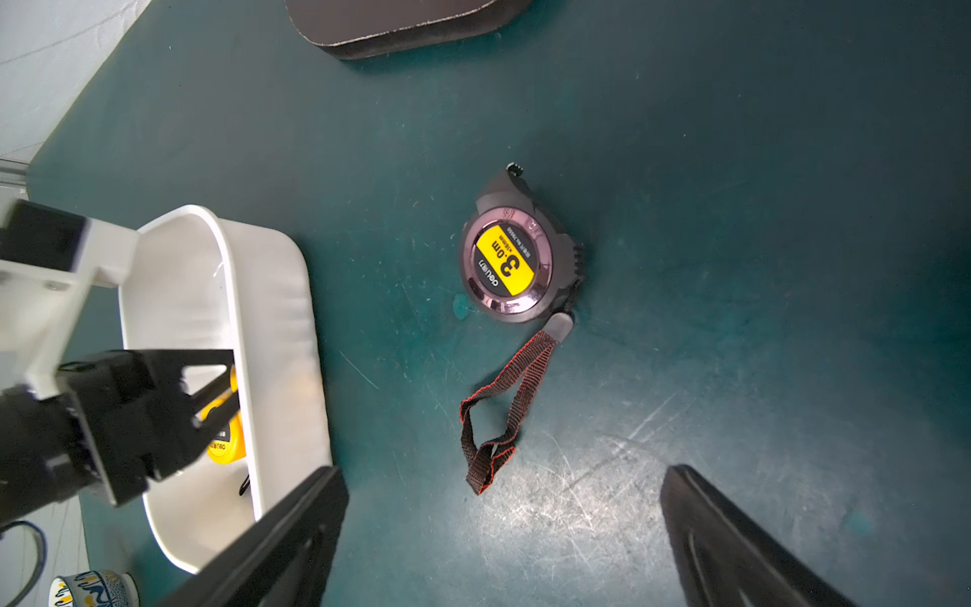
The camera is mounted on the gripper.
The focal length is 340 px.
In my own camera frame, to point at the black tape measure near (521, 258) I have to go up.
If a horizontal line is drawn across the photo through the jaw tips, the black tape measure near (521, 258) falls above it.
